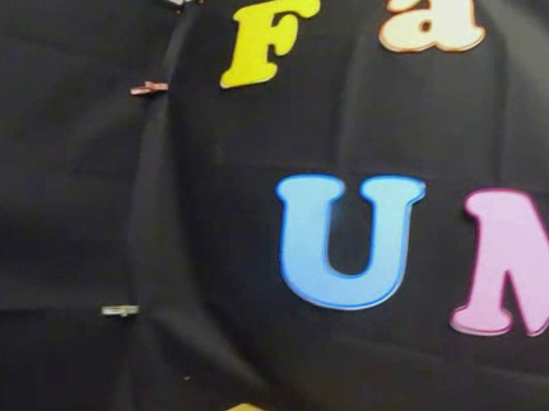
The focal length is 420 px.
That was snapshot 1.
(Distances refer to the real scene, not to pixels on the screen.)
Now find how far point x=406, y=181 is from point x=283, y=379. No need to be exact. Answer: ~0.64 m.
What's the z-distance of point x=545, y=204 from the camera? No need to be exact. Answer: ~0.67 m.
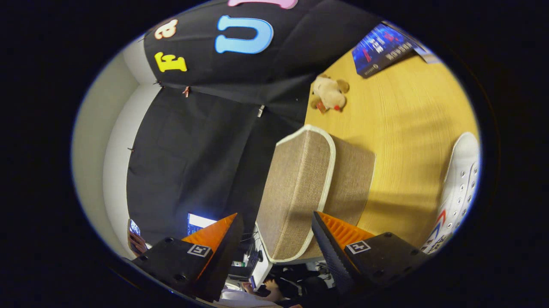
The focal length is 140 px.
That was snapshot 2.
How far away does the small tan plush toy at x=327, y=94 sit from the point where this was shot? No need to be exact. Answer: ~0.40 m.
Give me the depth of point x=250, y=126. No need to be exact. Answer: ~1.03 m.
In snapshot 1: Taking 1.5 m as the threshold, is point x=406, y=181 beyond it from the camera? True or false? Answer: False.
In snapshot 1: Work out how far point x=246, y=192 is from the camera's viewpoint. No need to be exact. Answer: ~1.09 m.
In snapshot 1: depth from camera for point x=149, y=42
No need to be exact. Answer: ~1.33 m.
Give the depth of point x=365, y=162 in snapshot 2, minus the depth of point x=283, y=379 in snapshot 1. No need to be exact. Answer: -0.73 m.
